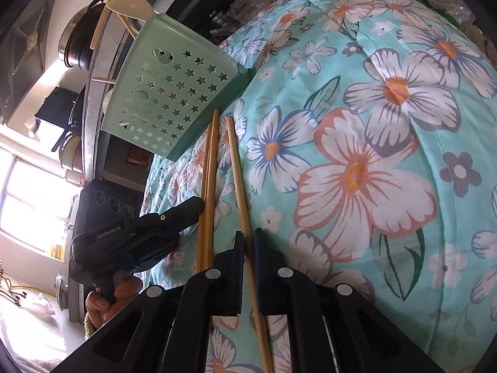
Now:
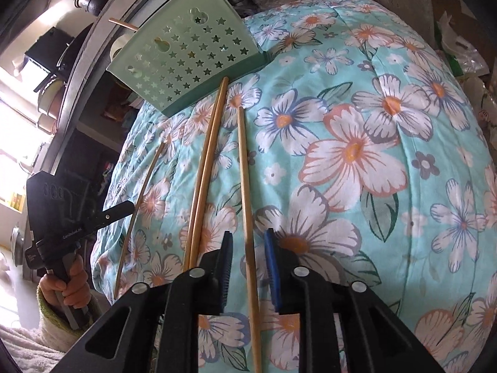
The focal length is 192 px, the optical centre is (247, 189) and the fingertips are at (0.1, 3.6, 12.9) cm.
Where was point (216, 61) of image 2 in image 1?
[199, 96]
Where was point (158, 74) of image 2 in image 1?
[149, 122]
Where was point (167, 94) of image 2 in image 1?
[165, 140]
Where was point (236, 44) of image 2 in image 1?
[212, 71]
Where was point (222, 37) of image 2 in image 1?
[195, 70]
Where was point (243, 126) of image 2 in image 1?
[238, 164]
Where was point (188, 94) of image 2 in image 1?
[185, 135]
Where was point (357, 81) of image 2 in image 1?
[345, 72]
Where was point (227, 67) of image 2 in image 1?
[212, 98]
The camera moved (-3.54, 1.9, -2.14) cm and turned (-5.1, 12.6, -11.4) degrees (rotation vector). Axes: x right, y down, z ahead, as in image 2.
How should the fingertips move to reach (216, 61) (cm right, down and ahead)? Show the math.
In image 1: (199, 96)
Lens distortion: significant, but it mostly cancels in the depth
Corrected for the turn = (199, 96) rotated by (5.1, -12.6, 11.4) degrees = (172, 52)
Parallax in x = 172 − 216 = -44 px
Pixels from centre = 172 − 247 = -75 px
Depth = (focal length × move right − pixels from centre × move ahead) / parallax = (192 × (-3.54) − (-75) × (-2.14)) / (-44) = (-679.68 − 160.5) / (-44) = -840.18 / (-44) = 19.1 cm
Right of the camera ≈ -3.7 cm
Down from the camera ≈ -15.4 cm
From the fingertips = (right, down, depth) − fingertips = (-3.7, -15.4, 19.1) − (0.1, 3.6, 12.9) = (-3.8, -19.0, 6.2) cm
Between the fingers? no
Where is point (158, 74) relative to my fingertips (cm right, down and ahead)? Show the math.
In image 1: (149, 122)
Lens distortion: too large to triangulate
Estimated depth ≈ 20.6 cm
Right of the camera ≈ -12.1 cm
Down from the camera ≈ -15.8 cm
From the fingertips = (right, down, depth) − fingertips = (-12.1, -15.8, 20.6) − (0.1, 3.6, 12.9) = (-12.2, -19.4, 7.7) cm
Between the fingers? no
